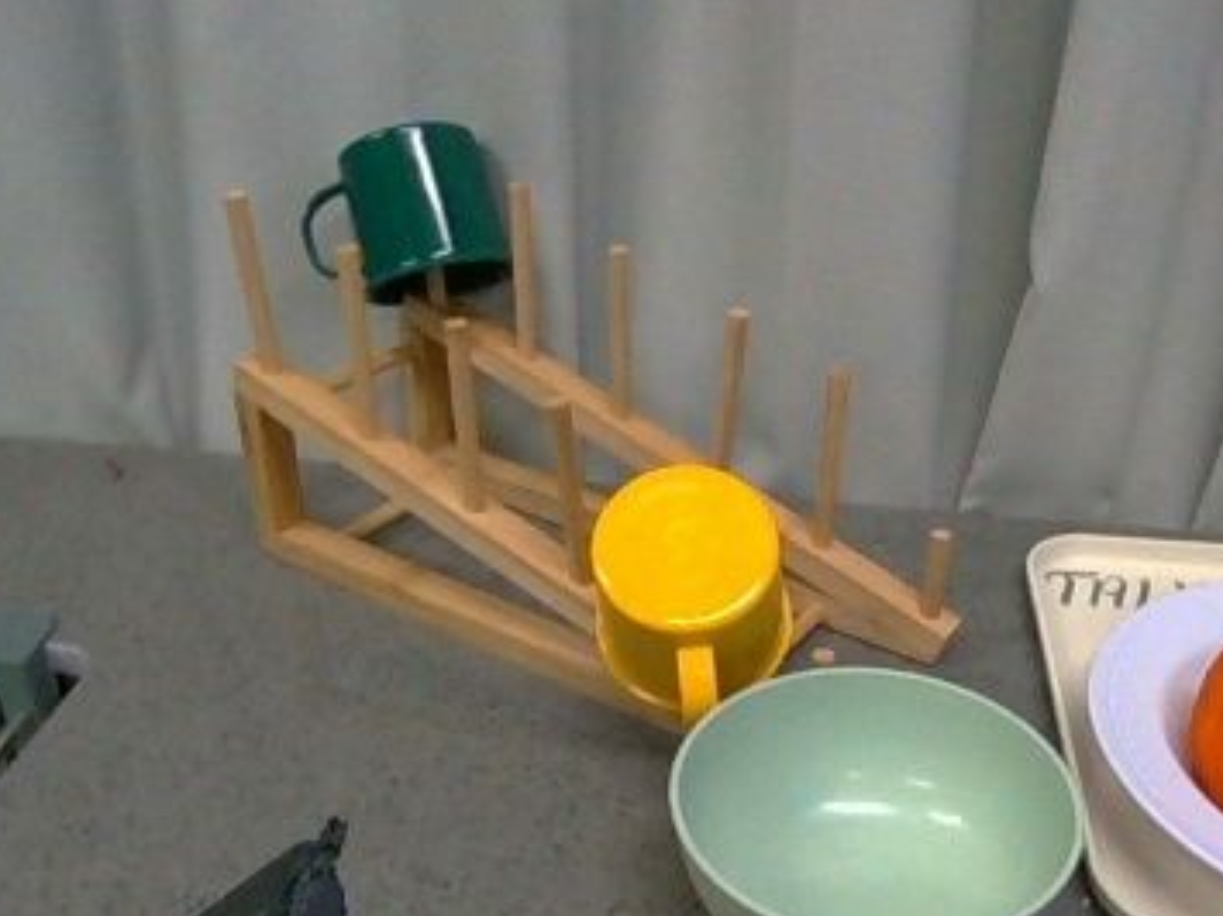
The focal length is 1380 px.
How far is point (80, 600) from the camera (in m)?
0.630
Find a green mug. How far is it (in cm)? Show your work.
Location: (422, 208)
Endpoints: (299, 223), (505, 203)
Apparent span = √((505 − 299)² + (223 − 203)²) = 207 px
Actual span ≈ 10.5 cm
Depth = focal length × actual span ÷ apparent span = 1380 × 10.5 ÷ 207 = 70.0 cm
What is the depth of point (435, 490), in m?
0.576
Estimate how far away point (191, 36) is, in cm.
63.7
